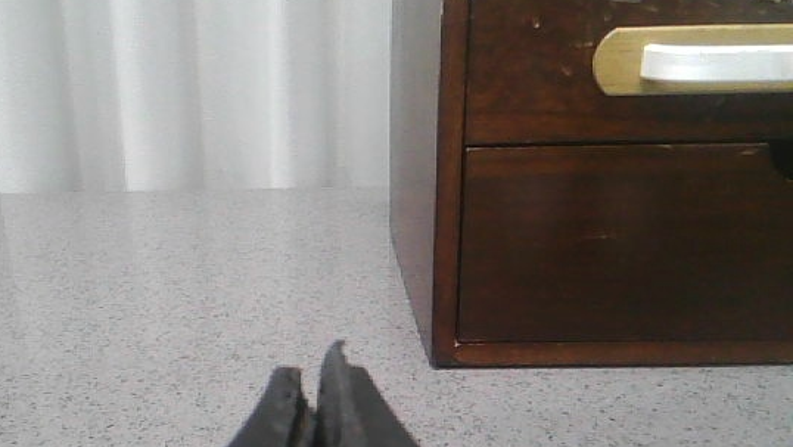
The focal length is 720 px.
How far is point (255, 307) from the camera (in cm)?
45.9
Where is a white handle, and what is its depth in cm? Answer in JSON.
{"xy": [666, 64], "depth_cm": 30.2}
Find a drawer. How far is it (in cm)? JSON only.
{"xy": [594, 242], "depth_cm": 34.7}
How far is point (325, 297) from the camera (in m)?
0.473
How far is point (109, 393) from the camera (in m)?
0.357
